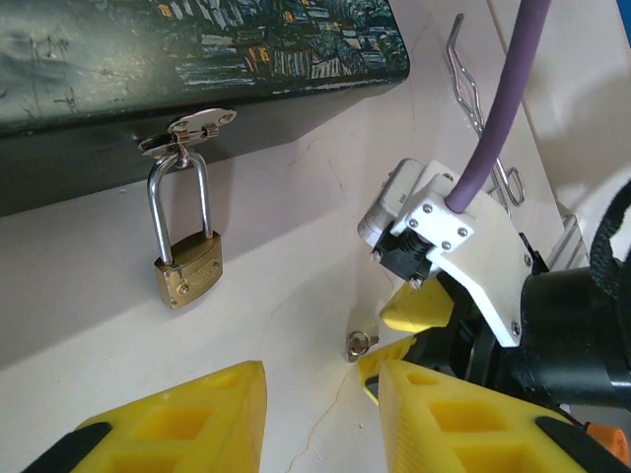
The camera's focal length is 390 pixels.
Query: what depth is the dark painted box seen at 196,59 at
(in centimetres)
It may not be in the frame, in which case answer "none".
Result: 10.8
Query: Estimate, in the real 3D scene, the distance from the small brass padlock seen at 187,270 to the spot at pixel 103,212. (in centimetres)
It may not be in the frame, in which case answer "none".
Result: 4.5
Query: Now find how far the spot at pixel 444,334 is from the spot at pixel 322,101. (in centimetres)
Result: 11.4
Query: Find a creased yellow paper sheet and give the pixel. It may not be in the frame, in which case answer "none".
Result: none
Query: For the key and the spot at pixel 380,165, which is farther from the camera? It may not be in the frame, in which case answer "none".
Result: spot at pixel 380,165
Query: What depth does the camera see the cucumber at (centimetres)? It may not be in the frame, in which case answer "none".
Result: none
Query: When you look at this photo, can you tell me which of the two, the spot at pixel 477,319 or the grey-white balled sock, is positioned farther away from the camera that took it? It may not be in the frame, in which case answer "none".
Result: none
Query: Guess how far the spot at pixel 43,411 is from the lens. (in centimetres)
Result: 13.8
